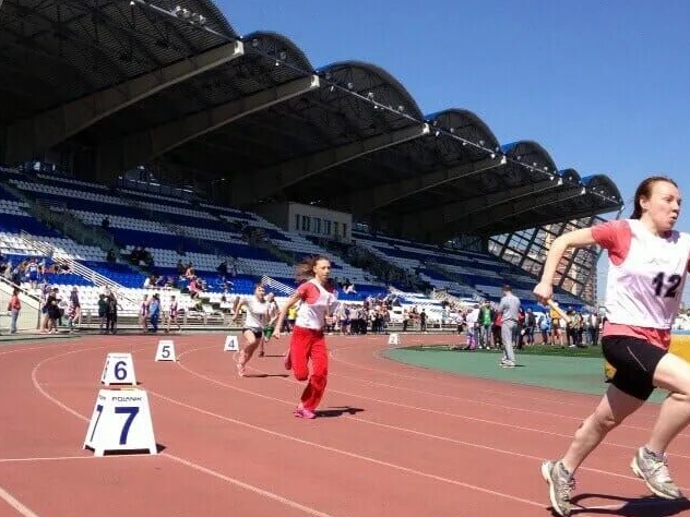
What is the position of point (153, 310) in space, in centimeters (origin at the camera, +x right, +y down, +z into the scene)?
(-738, 199, 3564)

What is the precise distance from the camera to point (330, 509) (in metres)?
5.92

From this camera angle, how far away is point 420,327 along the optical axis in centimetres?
5475

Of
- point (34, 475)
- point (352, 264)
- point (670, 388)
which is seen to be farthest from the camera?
point (352, 264)

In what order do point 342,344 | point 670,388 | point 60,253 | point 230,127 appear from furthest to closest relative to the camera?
point 230,127, point 60,253, point 342,344, point 670,388

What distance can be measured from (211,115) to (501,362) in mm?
31917

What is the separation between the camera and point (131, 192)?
57.6 metres

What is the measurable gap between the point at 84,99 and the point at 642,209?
150 feet

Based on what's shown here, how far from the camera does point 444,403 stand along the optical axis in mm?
13832

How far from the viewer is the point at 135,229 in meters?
50.1

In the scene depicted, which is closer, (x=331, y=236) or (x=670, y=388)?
(x=670, y=388)

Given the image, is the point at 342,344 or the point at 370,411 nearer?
the point at 370,411

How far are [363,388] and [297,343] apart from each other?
498 cm

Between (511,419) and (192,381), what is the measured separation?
5933 mm

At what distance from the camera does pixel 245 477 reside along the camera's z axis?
696cm

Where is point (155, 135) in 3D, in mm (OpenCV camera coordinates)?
(-11131, -7219, 54094)

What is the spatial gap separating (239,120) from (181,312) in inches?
660

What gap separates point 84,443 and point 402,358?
60.9ft

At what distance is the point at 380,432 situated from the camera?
392 inches

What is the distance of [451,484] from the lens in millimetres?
7013

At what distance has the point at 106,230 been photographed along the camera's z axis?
1854 inches

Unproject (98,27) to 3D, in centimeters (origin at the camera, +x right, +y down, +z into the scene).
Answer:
(-1107, -1039, 4125)

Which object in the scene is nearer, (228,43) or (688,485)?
(688,485)
